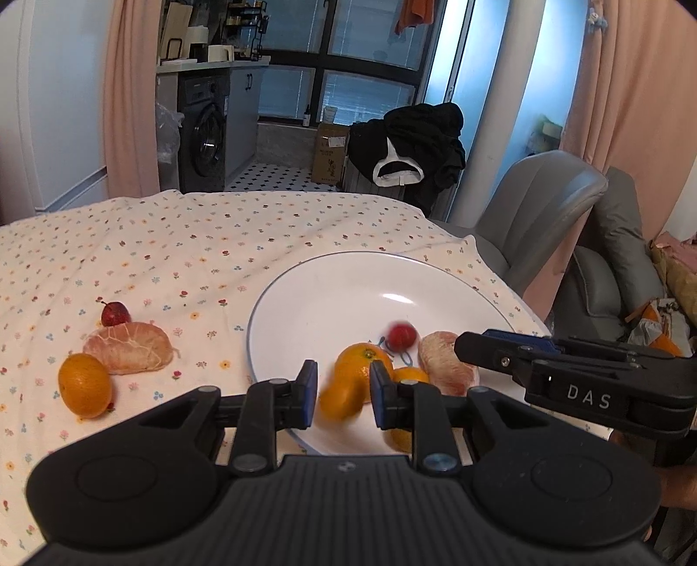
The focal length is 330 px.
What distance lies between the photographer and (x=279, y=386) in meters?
0.105

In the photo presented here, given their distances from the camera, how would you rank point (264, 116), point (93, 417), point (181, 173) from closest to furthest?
1. point (93, 417)
2. point (181, 173)
3. point (264, 116)

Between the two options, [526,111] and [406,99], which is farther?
[406,99]

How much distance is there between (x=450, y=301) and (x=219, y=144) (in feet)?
6.206

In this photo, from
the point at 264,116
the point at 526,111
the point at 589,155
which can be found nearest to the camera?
the point at 589,155

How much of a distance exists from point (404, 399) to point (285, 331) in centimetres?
13.8

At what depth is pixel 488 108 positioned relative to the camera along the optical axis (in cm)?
97.4

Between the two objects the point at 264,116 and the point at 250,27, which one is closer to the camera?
the point at 250,27

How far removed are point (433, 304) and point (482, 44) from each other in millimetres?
1573

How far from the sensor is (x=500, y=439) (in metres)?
0.063

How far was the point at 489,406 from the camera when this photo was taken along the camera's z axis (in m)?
0.080

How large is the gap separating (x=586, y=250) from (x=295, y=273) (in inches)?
50.83

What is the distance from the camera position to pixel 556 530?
34 mm

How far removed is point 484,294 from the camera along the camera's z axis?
0.339 metres

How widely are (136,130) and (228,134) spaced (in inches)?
42.38

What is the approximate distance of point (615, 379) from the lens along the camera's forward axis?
89 mm

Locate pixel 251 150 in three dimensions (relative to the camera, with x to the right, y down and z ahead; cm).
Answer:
(-76.7, -113.9, 238.2)

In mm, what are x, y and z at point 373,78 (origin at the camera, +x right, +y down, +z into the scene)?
(225, -1693, 2169)

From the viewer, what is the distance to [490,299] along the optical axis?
334 mm

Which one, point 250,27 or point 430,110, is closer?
point 430,110

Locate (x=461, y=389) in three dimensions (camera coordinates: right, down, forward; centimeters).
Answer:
(8.0, 6.7, 20.6)

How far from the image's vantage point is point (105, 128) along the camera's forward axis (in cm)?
75.0

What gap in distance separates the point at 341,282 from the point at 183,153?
4.861ft
